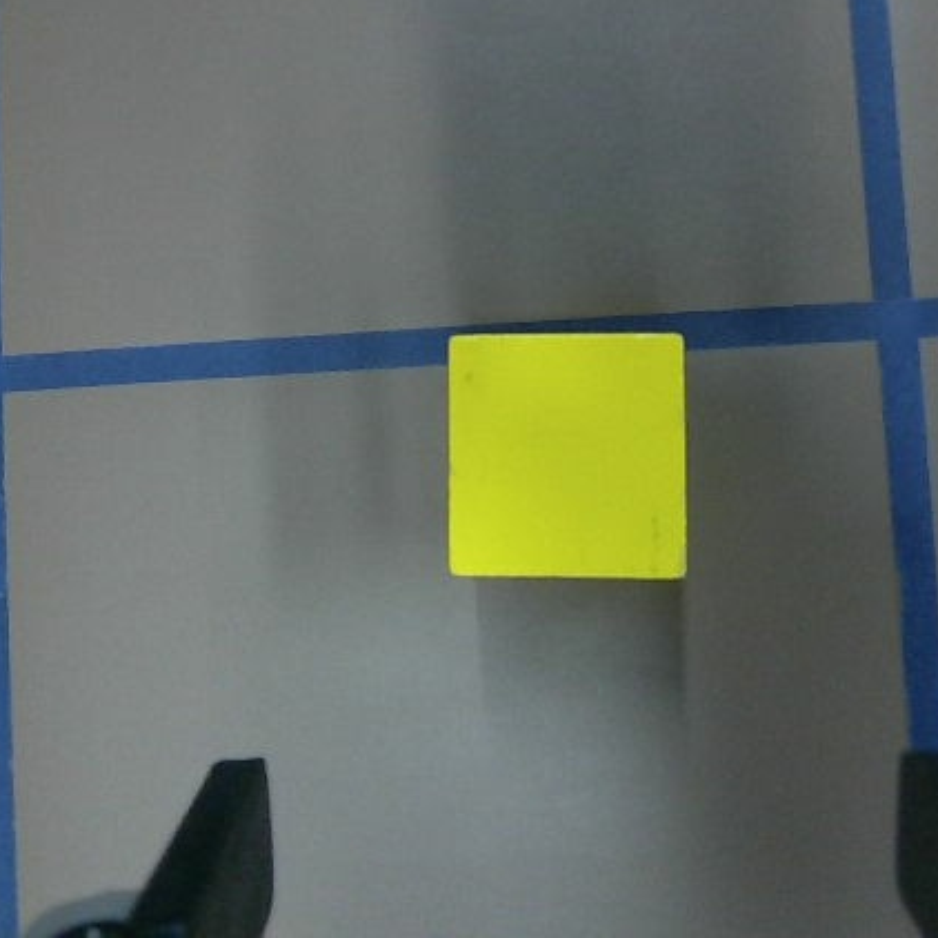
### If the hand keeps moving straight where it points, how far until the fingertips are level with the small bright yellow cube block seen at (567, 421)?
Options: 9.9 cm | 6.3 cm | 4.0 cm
6.3 cm

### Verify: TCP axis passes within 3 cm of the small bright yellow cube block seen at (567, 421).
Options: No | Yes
No

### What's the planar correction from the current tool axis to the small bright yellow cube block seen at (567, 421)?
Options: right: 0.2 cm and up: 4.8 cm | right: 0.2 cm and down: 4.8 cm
right: 0.2 cm and up: 4.8 cm

